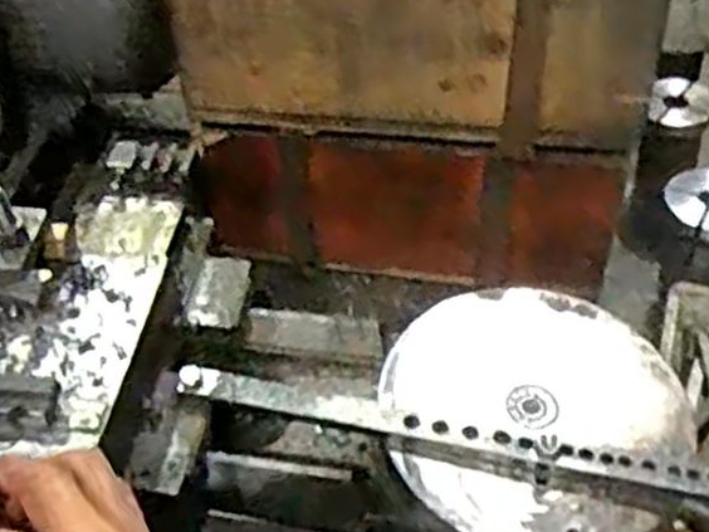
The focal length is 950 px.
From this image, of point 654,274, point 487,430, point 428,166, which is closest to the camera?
point 487,430

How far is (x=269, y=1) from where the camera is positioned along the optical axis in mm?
674

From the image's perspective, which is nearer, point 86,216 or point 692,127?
point 86,216

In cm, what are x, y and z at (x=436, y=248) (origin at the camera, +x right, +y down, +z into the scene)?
(7.1, -1.6, 83.8)

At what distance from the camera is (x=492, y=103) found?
0.719 m

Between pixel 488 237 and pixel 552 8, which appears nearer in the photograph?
pixel 552 8

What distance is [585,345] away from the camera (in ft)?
2.146

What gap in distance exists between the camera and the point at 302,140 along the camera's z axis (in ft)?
2.535

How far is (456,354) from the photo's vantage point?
0.650 meters

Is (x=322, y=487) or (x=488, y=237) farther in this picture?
(x=488, y=237)

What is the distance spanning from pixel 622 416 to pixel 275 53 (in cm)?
34.9

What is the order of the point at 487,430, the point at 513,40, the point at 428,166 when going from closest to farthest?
1. the point at 487,430
2. the point at 513,40
3. the point at 428,166

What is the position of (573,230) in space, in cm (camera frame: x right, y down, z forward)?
(17.5, -2.9, 78.2)

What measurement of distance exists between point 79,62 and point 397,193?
31.9 centimetres

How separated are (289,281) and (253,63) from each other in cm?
25.7

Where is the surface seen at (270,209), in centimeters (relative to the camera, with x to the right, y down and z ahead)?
(-7.5, -5.1, 84.3)

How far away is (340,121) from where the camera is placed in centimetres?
75.2

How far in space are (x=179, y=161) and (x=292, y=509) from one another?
0.278 m

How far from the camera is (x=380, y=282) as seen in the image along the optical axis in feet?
2.920

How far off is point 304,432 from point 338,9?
29.8cm

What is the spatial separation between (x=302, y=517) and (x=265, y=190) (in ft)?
1.002

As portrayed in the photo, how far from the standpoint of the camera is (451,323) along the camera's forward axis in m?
0.666

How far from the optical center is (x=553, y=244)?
0.799 m
